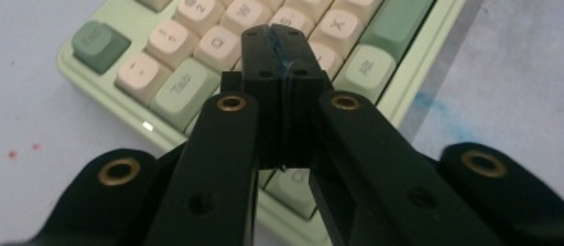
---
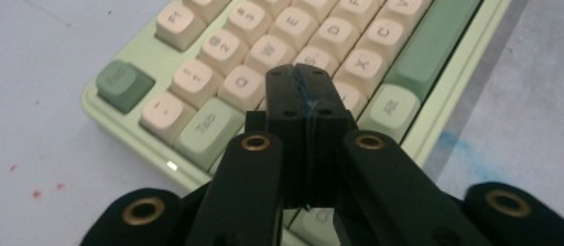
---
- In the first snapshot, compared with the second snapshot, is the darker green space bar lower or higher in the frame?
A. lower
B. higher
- B
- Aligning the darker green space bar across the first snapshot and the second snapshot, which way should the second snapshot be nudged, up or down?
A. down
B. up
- B
